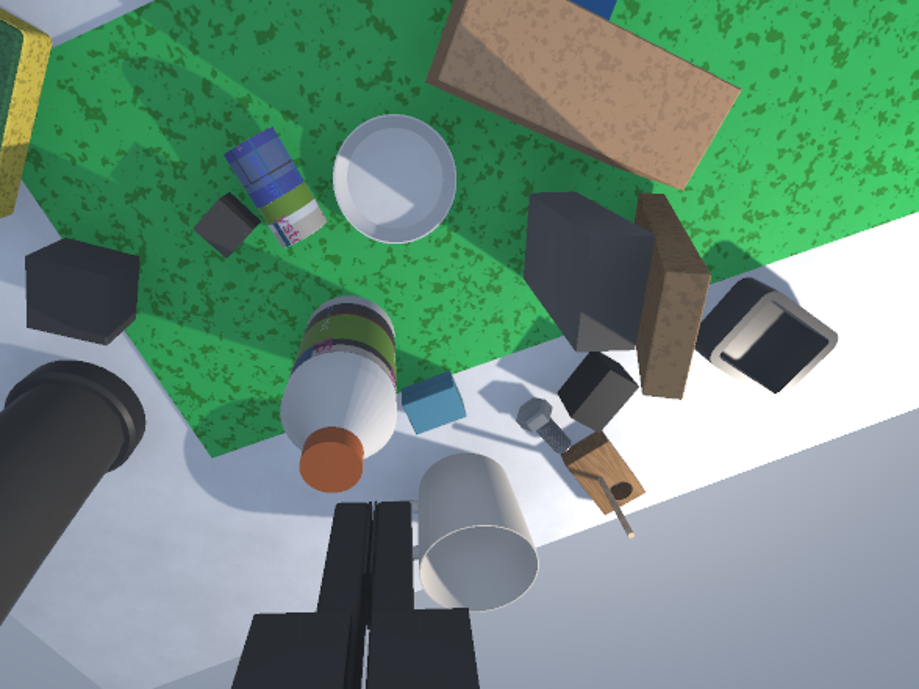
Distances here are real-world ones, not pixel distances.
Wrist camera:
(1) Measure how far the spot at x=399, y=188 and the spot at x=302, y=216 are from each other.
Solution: About 7cm
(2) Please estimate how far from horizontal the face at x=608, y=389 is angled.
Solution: About 1°
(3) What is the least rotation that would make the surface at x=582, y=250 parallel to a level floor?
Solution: About 88°
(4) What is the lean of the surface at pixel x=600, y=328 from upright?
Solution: About 90°
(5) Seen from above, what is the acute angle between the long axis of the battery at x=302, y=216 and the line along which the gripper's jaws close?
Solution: About 63°
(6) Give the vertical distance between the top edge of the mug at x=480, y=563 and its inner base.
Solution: About 8cm
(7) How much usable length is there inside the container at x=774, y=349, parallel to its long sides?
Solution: About 6cm
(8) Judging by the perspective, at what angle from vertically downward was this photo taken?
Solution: About 25°
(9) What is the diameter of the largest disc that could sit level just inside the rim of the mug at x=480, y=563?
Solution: About 8cm
